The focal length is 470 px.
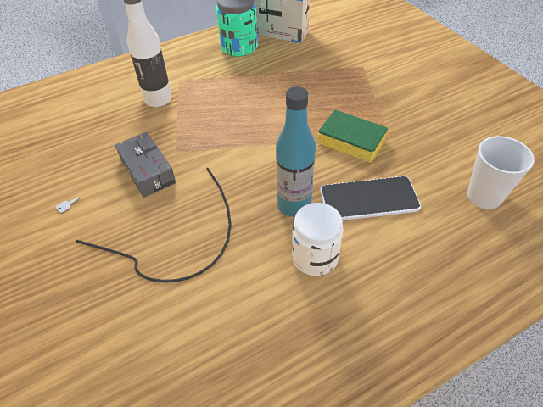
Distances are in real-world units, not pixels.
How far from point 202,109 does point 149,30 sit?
0.18 metres

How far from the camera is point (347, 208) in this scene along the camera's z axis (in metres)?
0.78

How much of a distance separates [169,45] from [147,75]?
0.24m

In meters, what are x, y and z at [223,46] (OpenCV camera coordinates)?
(-0.111, -0.364, 1.075)

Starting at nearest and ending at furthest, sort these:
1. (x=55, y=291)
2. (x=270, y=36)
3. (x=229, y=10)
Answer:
(x=55, y=291) < (x=229, y=10) < (x=270, y=36)

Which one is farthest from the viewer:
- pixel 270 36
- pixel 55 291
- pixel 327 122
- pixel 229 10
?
pixel 270 36

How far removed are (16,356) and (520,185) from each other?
84.2 centimetres

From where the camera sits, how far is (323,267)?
27.02 inches

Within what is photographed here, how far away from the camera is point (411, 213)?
0.78 meters

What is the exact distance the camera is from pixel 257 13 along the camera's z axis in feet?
3.60

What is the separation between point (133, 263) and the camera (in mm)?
730

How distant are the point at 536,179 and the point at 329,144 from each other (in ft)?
1.22

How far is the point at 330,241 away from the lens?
643mm

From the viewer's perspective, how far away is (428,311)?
66.8 cm

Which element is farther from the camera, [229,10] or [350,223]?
[229,10]

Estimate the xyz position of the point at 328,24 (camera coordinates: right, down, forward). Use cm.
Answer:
(14.4, -45.1, 116.8)

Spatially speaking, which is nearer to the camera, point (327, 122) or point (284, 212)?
point (284, 212)

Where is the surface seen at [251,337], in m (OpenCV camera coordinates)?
(-0.028, 0.186, 0.649)

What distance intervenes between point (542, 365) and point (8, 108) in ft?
5.04

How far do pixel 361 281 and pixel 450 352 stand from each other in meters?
0.15

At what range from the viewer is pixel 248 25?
1.03m

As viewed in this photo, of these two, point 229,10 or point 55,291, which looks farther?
point 229,10

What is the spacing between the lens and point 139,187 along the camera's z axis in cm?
79.4
